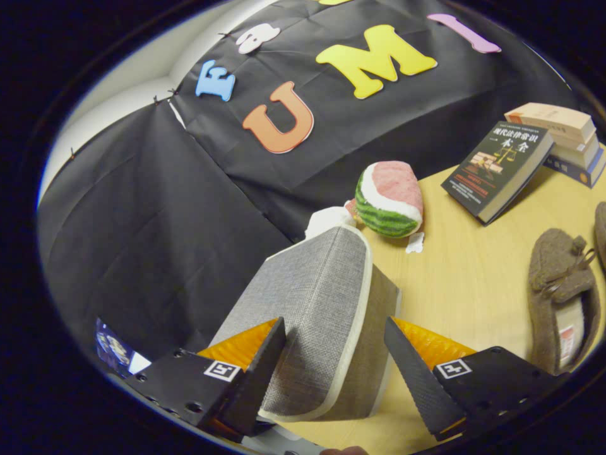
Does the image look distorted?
Yes, a curved fisheye view with dark corners

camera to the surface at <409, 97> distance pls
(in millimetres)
roughly 463 mm

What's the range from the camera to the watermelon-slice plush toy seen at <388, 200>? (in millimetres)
roughly 362 mm

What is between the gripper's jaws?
A grey fabric box; contact is unclear

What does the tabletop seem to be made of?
Light-coloured wood

